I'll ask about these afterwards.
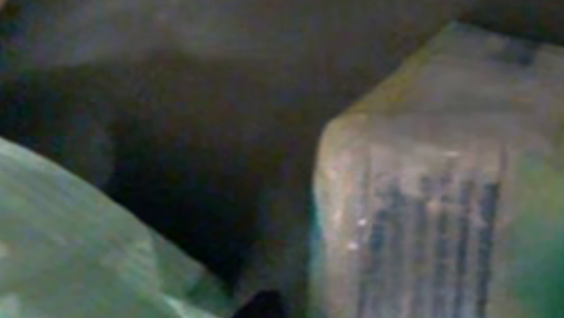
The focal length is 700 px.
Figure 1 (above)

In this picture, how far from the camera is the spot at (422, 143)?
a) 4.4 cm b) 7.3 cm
b) 7.3 cm
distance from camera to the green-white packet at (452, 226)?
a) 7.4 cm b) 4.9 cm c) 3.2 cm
a) 7.4 cm
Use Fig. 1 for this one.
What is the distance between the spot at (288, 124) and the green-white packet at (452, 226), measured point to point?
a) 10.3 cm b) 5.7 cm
b) 5.7 cm
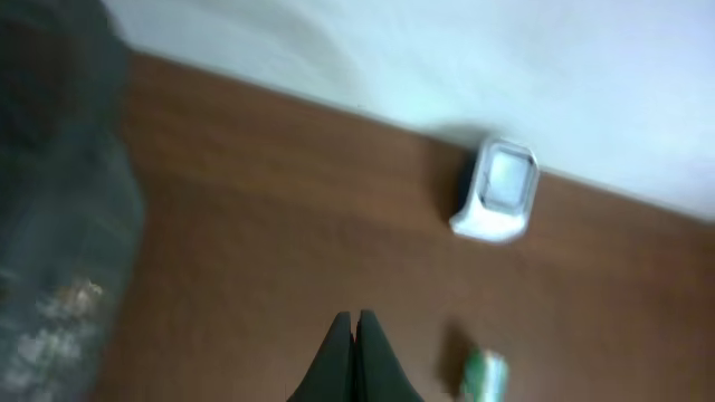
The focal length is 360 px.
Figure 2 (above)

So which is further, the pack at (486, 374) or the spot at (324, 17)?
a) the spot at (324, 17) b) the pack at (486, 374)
b) the pack at (486, 374)
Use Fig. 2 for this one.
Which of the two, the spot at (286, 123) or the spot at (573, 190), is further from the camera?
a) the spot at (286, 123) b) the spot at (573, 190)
b) the spot at (573, 190)
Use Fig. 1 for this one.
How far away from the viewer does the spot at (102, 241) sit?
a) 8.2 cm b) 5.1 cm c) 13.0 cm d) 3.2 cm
c) 13.0 cm
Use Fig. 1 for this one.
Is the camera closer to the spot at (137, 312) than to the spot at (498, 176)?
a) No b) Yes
a) No
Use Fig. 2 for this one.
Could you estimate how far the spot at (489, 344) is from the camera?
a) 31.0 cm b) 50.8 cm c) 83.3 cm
b) 50.8 cm
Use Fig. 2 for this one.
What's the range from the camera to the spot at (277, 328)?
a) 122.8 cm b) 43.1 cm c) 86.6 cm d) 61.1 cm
b) 43.1 cm
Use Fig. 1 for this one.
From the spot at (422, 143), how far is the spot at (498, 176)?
0.9 cm
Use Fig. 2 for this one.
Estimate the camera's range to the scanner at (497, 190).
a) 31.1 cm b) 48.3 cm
b) 48.3 cm
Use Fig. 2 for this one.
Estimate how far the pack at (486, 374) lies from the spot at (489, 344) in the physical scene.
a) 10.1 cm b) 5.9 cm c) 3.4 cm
b) 5.9 cm
